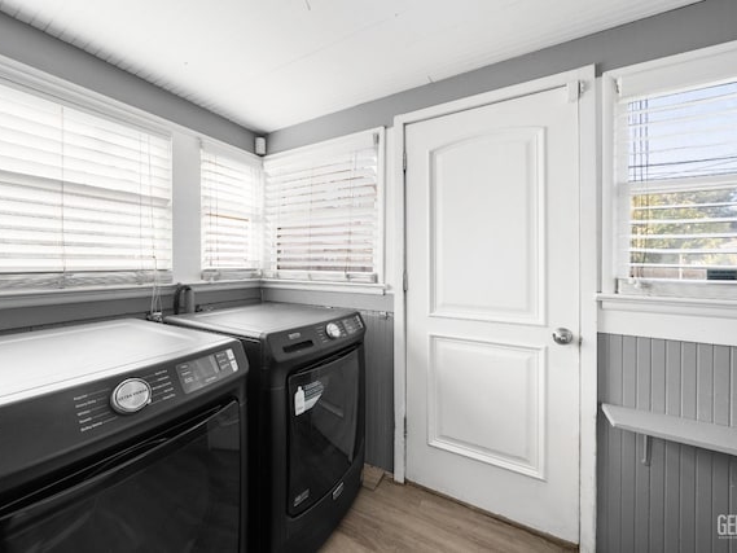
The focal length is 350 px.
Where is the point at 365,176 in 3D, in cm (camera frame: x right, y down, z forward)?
(-2, -62, 217)

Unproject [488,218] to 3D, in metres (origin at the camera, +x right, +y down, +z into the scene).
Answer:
(0.61, -0.30, 1.81)

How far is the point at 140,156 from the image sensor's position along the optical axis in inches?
70.8

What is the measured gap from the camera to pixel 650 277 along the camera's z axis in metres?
1.50

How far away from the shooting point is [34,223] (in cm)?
142

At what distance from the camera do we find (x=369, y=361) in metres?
2.16

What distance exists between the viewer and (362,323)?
1.90m

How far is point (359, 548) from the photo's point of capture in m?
1.58

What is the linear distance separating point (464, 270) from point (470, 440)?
0.91 m

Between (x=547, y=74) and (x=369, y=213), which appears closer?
(x=547, y=74)

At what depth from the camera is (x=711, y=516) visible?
55.7 inches

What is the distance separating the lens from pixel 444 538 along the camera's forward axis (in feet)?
5.43

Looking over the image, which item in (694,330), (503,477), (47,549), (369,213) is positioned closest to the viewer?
(47,549)

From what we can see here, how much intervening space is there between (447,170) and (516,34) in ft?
2.11

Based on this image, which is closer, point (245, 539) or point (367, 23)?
point (245, 539)

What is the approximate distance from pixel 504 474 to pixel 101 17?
2.74 m

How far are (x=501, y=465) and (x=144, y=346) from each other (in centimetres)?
172

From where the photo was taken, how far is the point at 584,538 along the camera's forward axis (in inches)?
62.9

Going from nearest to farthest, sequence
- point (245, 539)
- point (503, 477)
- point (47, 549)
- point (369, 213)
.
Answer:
point (47, 549), point (245, 539), point (503, 477), point (369, 213)

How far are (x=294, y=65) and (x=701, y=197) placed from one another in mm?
1877

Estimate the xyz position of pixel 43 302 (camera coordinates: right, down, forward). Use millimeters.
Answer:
(-1390, 111, 1425)

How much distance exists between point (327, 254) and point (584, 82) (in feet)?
5.25

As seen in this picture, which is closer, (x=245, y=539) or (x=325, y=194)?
(x=245, y=539)
